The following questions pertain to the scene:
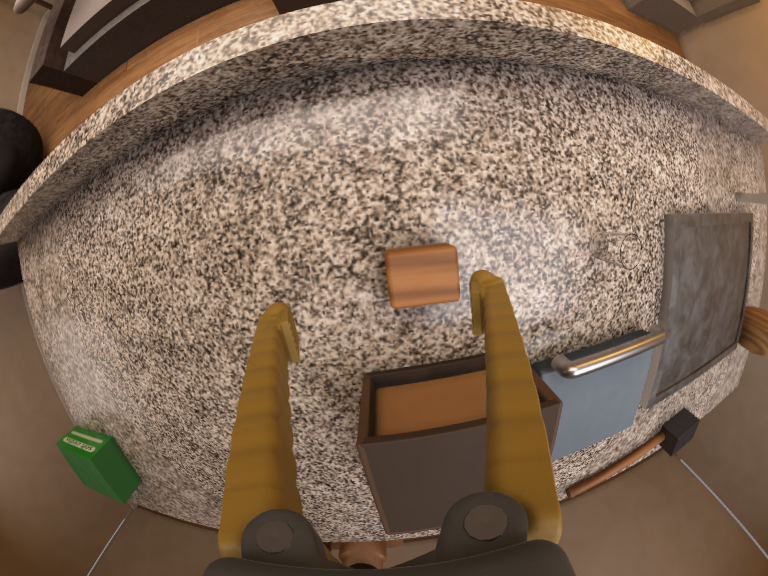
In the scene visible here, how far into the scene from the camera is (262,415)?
3.83 inches

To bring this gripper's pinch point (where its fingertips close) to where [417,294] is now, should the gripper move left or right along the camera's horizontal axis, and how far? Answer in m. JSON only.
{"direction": "right", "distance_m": 0.047}

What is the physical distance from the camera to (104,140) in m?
0.295

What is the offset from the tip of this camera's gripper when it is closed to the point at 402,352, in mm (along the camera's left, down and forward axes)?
(-33, 90, 248)

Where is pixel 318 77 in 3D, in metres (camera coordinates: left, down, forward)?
(0.103, -0.333, 0.373)

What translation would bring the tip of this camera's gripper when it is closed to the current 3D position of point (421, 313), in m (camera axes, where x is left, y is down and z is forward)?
(-0.062, 0.023, 0.233)

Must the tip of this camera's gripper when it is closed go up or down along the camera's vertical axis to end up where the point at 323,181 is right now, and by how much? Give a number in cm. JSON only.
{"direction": "up", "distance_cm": 17.7}

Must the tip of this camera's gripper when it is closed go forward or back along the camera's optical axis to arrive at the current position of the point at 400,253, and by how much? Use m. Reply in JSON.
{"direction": "forward", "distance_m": 0.152}

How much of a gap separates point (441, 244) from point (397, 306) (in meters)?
0.108

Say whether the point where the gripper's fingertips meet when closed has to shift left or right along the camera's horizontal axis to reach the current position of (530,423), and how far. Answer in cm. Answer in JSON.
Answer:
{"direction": "right", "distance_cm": 4.5}

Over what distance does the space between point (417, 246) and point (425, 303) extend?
0.273 feet

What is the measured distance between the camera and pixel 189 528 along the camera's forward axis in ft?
6.410

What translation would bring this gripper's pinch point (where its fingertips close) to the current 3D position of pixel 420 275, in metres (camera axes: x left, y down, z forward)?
(-0.051, -0.034, 0.157)

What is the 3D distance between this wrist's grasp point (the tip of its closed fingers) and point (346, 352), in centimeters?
27.0

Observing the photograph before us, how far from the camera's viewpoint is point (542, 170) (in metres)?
0.411

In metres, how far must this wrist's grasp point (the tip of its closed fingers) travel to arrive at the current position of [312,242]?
0.246

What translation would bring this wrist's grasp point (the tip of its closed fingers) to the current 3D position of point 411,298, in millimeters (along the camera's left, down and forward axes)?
(-39, -3, 164)

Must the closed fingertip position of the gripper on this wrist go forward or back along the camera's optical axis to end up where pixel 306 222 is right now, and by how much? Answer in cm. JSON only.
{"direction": "forward", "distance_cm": 19.6}

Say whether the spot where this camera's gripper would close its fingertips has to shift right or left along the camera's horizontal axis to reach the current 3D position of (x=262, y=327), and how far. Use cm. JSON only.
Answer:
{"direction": "left", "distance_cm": 8.4}

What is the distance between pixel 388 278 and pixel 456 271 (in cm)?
9.3
